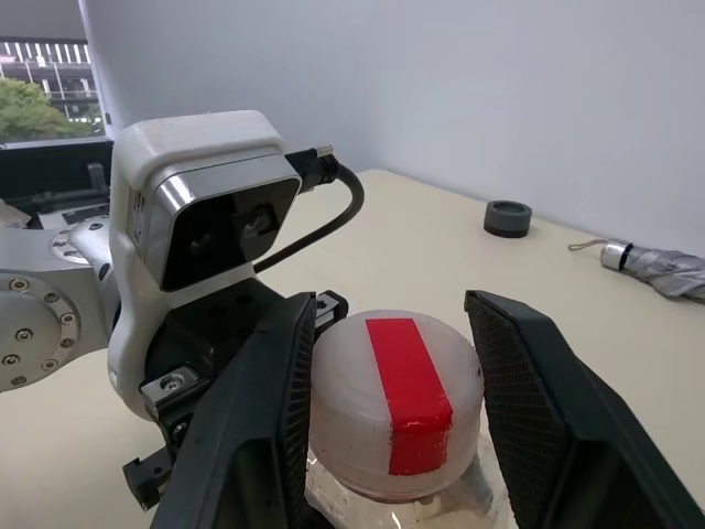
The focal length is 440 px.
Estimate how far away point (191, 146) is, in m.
0.117
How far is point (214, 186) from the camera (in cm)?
11.6
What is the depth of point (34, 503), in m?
0.250
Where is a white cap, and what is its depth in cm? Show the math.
Position in the image: (398, 379)
Opposite edges: (393, 500), (400, 311)
Apparent size = sqrt((400 - 393)^2 + (500 - 311)^2) = 189 px
Real size: about 4.1 cm
Distance from the camera = focal length * real size / apparent size = 440 * 4.1 / 189 = 9.5 cm
